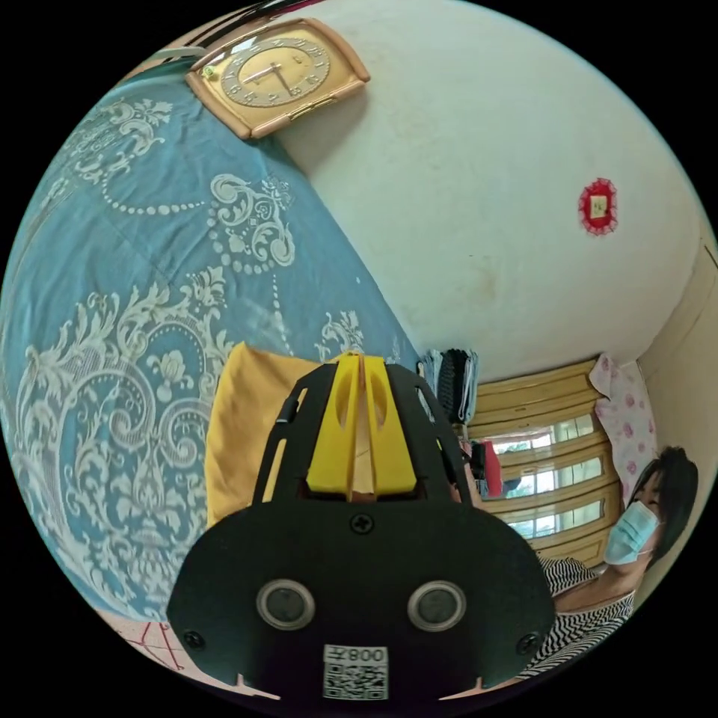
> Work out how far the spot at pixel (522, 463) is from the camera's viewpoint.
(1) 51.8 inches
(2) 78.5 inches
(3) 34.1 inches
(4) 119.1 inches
(1) 51.8 inches
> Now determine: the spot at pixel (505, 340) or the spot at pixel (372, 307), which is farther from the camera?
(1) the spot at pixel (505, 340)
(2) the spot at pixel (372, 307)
(1) the spot at pixel (505, 340)
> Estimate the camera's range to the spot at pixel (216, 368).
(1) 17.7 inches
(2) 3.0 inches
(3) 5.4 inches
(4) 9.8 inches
(4) 9.8 inches
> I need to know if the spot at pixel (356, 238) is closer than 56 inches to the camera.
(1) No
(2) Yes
(2) Yes
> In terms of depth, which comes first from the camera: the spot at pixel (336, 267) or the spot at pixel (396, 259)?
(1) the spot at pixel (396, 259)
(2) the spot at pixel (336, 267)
(2) the spot at pixel (336, 267)
